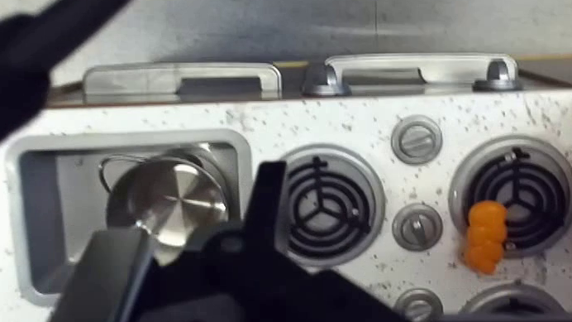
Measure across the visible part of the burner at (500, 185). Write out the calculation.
Physical span ≈ 13.3 cm
Opposite edges: (462, 164), (570, 223)
Span in pixels = √((570 − 462)² + (223 − 164)²) = 123 px
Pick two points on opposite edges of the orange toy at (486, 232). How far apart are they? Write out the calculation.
Physical span ≈ 7.9 cm
Opposite edges: (480, 272), (491, 201)
Span in pixels = √((491 − 480)² + (272 − 201)²) = 72 px
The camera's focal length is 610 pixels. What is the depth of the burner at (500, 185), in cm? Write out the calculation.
Depth = focal length × physical span ÷ span in pixels = 610 × 13.3 ÷ 123 = 66.0 cm
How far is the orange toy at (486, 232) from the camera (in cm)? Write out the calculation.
Depth = focal length × physical span ÷ span in pixels = 610 × 7.9 ÷ 72 = 66.9 cm
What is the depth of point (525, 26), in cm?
123.5
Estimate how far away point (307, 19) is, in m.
1.233
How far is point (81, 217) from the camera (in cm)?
69.3
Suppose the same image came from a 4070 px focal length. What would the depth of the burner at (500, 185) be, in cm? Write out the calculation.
Depth = focal length × physical span ÷ span in pixels = 4070 × 13.3 ÷ 123 = 440.1 cm
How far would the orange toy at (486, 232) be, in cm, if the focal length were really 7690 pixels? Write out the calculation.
Depth = focal length × physical span ÷ span in pixels = 7690 × 7.9 ÷ 72 = 843.8 cm
